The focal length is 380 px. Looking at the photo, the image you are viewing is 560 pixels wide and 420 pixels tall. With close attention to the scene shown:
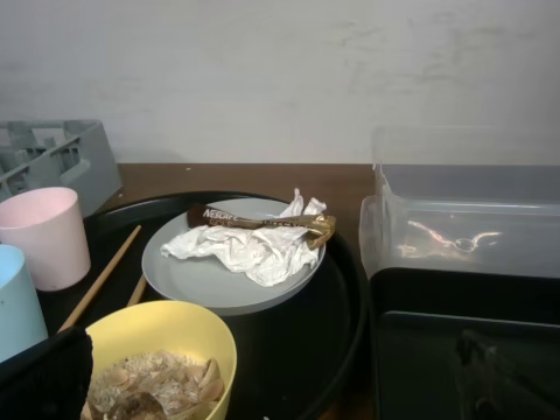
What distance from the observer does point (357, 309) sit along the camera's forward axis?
1.034 feet

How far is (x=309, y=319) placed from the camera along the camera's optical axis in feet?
1.068

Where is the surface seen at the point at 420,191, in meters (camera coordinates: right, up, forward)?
(0.189, 0.024, 0.514)

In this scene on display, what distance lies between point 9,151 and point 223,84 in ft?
1.155

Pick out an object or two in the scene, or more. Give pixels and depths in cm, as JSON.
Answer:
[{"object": "bowl", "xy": [212, 345], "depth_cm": 27.3}]

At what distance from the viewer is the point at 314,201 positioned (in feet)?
1.357

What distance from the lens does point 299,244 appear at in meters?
0.376

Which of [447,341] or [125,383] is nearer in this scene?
[125,383]

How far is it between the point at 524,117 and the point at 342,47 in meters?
0.281

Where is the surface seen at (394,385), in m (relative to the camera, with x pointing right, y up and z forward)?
(0.081, -0.124, 0.269)

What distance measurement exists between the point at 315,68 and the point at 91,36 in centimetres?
34.9

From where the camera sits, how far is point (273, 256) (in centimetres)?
37.0

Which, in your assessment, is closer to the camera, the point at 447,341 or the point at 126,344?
the point at 126,344

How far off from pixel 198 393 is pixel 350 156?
1.460 feet

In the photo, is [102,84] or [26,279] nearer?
[26,279]

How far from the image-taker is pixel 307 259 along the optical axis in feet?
1.215

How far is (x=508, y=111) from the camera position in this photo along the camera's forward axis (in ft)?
1.803

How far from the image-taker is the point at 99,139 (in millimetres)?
532
